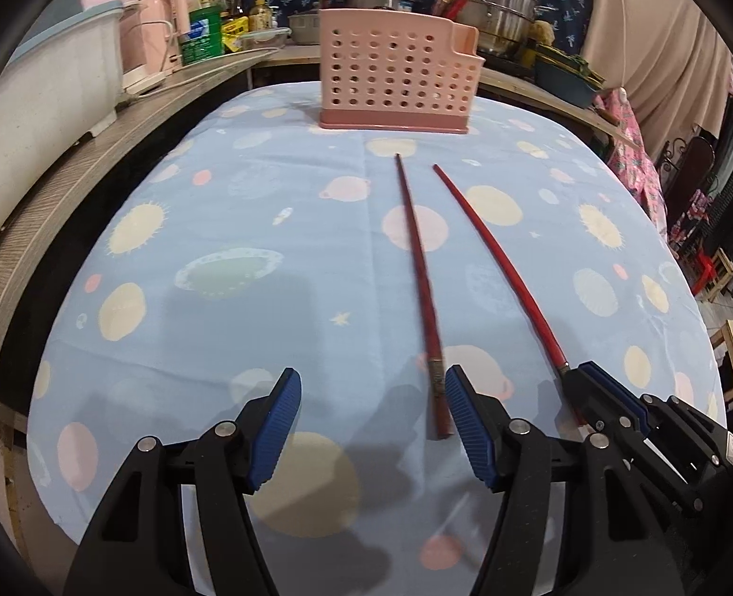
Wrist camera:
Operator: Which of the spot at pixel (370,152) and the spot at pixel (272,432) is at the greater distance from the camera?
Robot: The spot at pixel (370,152).
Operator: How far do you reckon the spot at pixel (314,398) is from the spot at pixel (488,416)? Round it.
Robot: Roughly 8 cm.
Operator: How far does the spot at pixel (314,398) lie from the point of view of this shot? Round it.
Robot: Roughly 13 cm.
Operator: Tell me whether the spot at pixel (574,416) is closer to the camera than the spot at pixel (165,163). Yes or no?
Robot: Yes.
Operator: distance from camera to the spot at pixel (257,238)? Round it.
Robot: Roughly 19 cm.
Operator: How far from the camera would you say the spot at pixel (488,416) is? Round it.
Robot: Roughly 8 cm.
